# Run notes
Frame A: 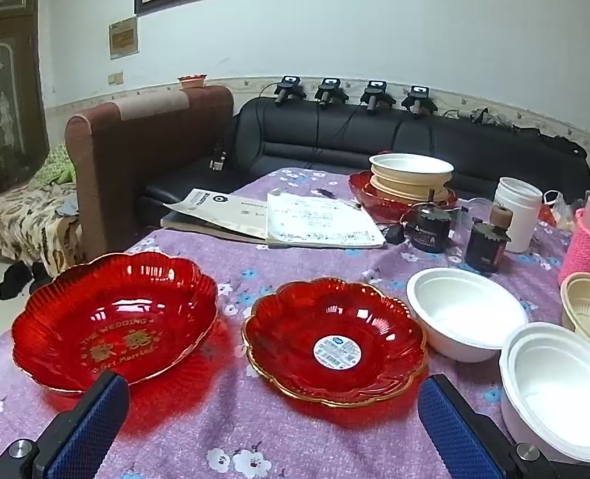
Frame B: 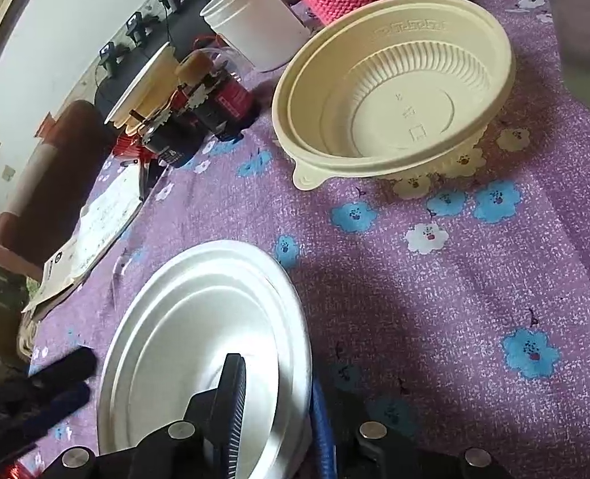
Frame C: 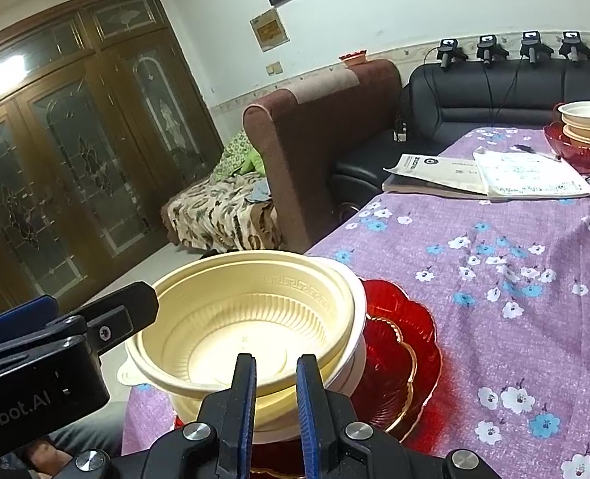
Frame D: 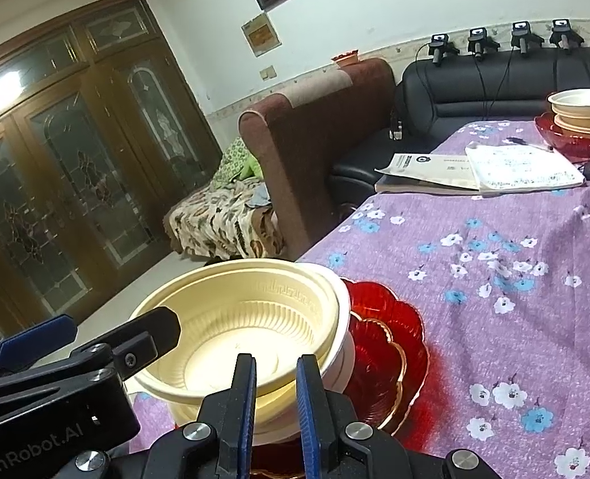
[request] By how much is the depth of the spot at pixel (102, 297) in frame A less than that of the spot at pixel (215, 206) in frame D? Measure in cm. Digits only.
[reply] 184.3
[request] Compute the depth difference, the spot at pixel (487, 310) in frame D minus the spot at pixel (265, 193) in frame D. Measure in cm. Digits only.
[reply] -157.0
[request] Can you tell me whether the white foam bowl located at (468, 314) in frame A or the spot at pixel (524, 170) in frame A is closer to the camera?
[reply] white foam bowl located at (468, 314) in frame A
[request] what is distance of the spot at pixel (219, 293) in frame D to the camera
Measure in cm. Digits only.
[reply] 27.5
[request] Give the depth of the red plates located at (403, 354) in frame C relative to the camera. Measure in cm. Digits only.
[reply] 23.6
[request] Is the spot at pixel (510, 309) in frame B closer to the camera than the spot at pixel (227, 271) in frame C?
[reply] Yes
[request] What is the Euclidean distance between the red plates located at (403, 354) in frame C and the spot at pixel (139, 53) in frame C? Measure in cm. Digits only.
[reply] 341.0
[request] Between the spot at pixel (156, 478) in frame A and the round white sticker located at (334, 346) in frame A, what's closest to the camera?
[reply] spot at pixel (156, 478) in frame A
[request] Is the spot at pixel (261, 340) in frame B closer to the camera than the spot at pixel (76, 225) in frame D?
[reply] Yes
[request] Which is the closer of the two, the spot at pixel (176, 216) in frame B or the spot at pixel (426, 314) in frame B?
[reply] spot at pixel (426, 314) in frame B
